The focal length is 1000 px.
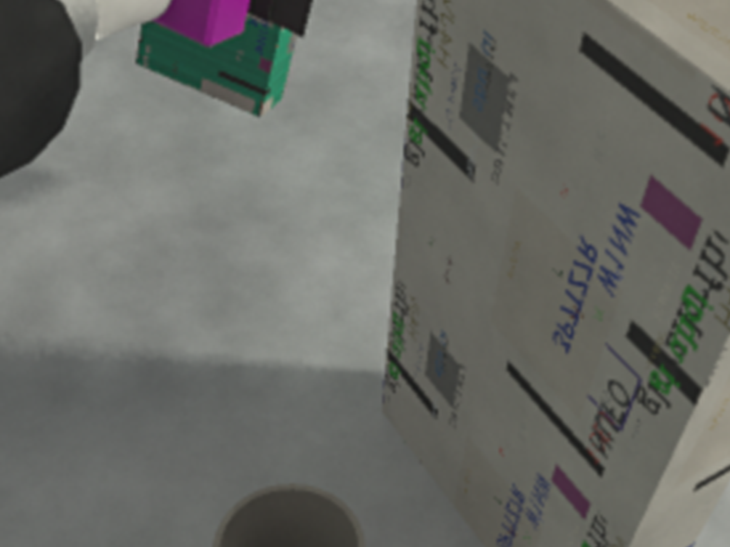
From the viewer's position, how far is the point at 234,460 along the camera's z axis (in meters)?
0.577

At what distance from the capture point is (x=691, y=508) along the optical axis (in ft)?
1.388

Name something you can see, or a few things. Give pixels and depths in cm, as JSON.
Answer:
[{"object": "box", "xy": [614, 224], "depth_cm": 35.2}]

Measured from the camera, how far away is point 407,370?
1.809ft

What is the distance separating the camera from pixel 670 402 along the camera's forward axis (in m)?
0.355

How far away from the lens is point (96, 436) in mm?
586

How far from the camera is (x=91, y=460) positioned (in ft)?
1.883
